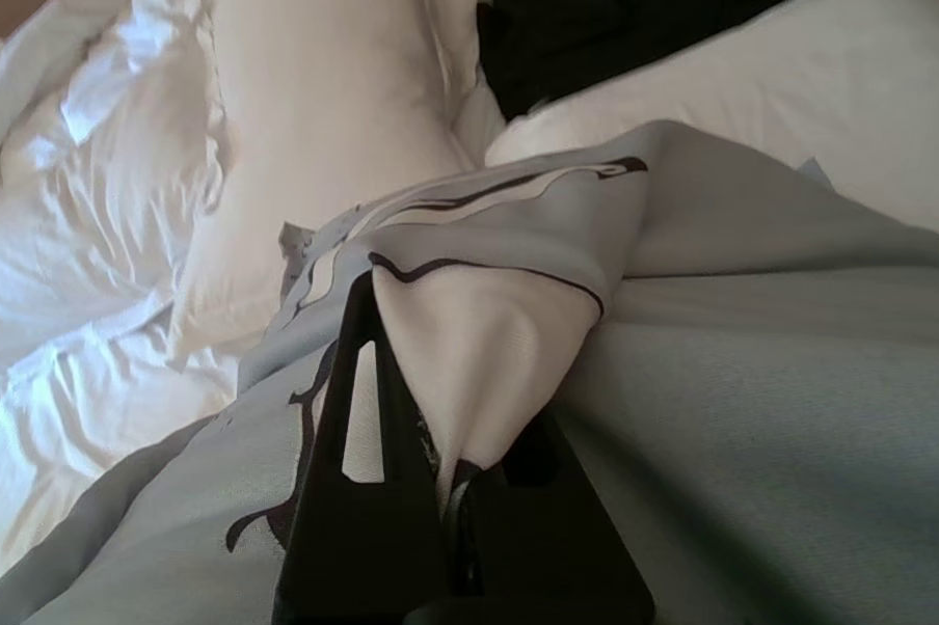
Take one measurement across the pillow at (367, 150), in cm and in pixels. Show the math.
True size: about 31.3 cm
Edge pixels: (227, 143), (464, 156)
Size in the image = sqrt((464 - 227)^2 + (156 - 143)^2) = 237 px
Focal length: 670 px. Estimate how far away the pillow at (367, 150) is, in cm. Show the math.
Distance = focal length * true size / size in the image = 670 * 31.3 / 237 = 88.5 cm
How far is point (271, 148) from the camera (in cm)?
85.3
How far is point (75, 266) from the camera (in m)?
1.035
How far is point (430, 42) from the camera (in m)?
0.947
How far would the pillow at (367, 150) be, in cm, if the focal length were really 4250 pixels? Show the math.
Distance = focal length * true size / size in the image = 4250 * 31.3 / 237 = 561.3 cm
